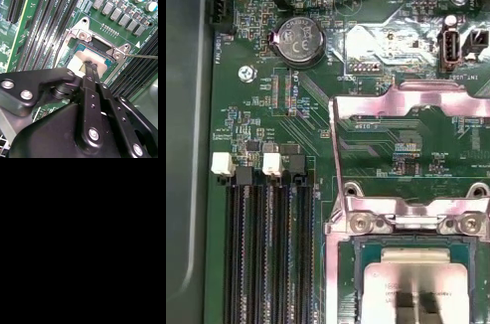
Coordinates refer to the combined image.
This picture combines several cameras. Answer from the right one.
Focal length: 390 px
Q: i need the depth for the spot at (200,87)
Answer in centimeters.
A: 17.8cm.
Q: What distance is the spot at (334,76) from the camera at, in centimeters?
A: 17.4cm.
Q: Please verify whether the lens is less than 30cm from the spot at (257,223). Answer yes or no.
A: Yes.
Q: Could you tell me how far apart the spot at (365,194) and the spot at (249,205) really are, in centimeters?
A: 5.0cm.
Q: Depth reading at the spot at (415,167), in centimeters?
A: 16.8cm.
